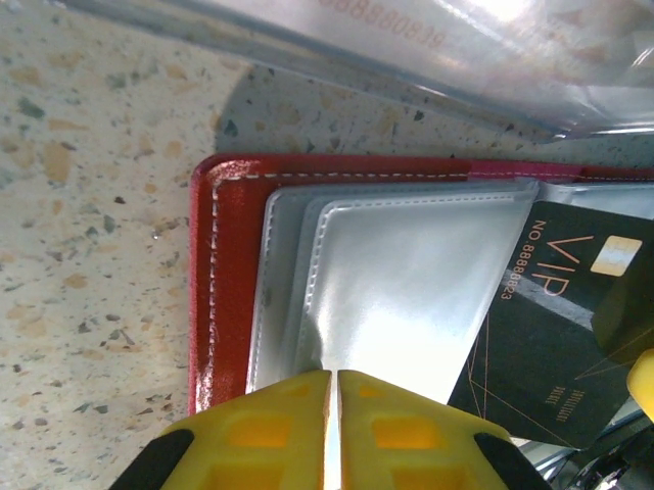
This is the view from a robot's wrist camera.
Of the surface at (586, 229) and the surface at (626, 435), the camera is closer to the surface at (586, 229).
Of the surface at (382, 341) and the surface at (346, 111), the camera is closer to the surface at (346, 111).
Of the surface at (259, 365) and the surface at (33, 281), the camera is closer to the surface at (33, 281).
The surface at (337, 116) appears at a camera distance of 7 cm.
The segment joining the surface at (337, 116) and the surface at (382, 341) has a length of 5 cm.
